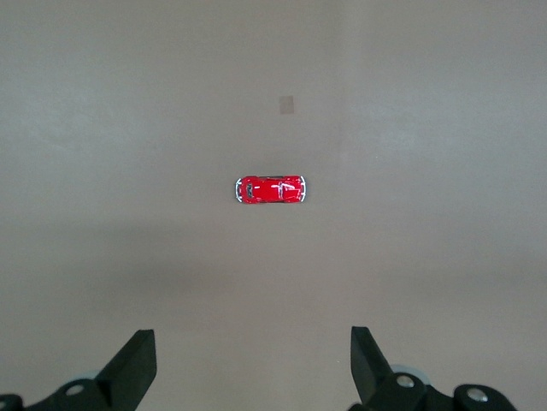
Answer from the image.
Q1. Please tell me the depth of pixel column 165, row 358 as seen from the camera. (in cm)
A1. Its depth is about 60.5 centimeters.

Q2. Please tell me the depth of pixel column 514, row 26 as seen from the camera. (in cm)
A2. Its depth is about 54.9 centimeters.

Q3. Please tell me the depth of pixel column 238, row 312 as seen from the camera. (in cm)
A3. Its depth is about 59.9 centimeters.

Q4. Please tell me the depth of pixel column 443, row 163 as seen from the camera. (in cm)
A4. Its depth is about 57.3 centimeters.

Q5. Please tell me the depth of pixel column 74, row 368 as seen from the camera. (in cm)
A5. Its depth is about 60.4 centimeters.

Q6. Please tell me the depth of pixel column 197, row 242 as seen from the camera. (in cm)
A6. Its depth is about 58.3 centimeters.

